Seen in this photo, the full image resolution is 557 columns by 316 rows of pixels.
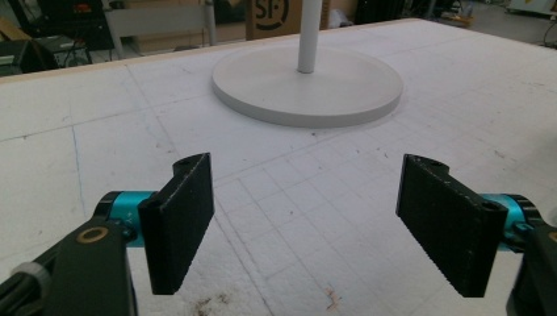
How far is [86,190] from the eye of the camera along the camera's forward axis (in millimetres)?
182

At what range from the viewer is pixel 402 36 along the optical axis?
499 millimetres

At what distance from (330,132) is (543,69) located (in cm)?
35.8

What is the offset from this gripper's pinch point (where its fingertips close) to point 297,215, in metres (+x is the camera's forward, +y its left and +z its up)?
(0.057, -0.002, -0.027)

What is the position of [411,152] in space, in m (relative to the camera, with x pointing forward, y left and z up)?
(0.224, -0.105, 0.004)

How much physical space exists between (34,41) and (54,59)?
0.165m

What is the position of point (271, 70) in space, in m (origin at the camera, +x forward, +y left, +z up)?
(0.323, 0.008, 0.099)

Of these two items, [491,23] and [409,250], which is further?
[491,23]

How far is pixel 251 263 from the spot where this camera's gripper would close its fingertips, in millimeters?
60

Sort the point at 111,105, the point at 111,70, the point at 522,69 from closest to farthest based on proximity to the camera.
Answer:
the point at 111,105, the point at 111,70, the point at 522,69

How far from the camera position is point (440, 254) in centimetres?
8.1

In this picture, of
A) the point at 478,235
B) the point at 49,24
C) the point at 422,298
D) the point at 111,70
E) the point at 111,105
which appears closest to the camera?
the point at 478,235

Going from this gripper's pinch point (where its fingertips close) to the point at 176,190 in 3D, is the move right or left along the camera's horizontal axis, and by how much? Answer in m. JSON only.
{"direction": "left", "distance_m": 0.037}

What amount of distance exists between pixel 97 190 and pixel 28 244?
4.4cm

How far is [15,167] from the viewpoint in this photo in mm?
197

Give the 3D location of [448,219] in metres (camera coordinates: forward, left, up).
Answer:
(0.077, -0.046, -0.017)

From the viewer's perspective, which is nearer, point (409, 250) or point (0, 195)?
point (409, 250)

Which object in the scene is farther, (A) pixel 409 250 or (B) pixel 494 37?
(B) pixel 494 37

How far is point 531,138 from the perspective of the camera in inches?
9.55

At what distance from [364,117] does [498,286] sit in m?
0.157

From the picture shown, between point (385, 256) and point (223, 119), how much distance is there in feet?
0.568

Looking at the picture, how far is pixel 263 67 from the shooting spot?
1.075 feet

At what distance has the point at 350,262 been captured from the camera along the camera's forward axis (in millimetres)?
146

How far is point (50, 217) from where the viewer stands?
16.4 centimetres

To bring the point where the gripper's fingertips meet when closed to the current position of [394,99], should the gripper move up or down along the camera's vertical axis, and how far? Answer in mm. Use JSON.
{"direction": "up", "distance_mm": 63}

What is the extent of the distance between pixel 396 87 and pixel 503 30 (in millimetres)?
3615

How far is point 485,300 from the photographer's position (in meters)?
0.126
